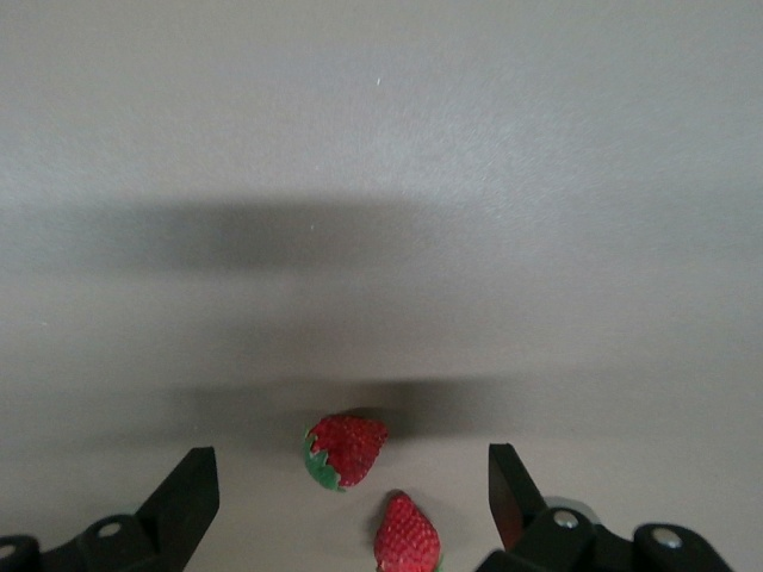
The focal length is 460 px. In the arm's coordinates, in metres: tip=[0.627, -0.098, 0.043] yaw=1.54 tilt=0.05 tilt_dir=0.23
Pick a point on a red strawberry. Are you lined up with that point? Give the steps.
Red strawberry: pixel (342, 446)
Going straight down, the gripper lands at: (358, 397)
Offset right in the image ~ -0.008 m
Offset up in the image ~ -0.014 m
Image right, in the arm's axes = (cos(yaw), sin(yaw)) = (cos(1.54), sin(1.54)) = (0.031, 1.000)
Image up, in the arm's axes = (-sin(yaw), cos(yaw)) = (-1.000, 0.031)
Move = offset right * image right + offset up * image up = -0.008 * (0.031, 1.000) + (-0.014) * (-1.000, 0.031) = (0.014, -0.008) m
Target = tip + move = (0.627, -0.098) + (0.014, -0.008) = (0.641, -0.106) m
Length of the move = sqrt(0.014**2 + (-0.008)**2) = 0.016 m
Lined up (within 0.02 m)? 0.016 < 0.02, so yes
